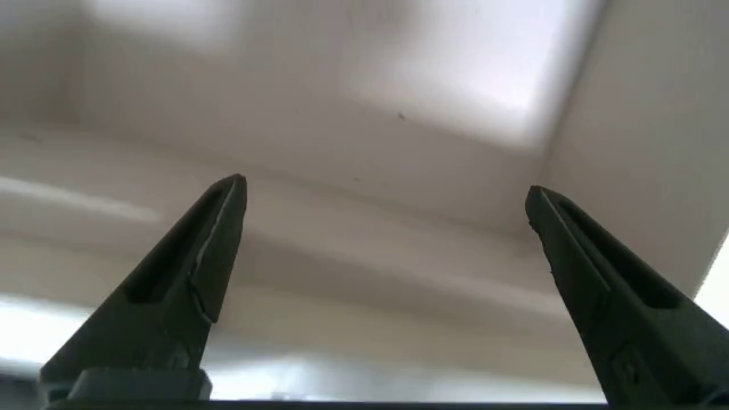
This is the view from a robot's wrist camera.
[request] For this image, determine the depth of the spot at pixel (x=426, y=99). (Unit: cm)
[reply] Close to 23.5 cm.
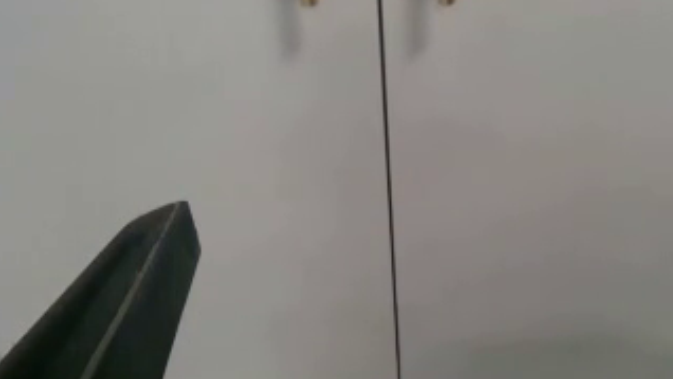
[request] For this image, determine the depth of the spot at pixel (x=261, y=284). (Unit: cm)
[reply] Close to 53.2 cm.
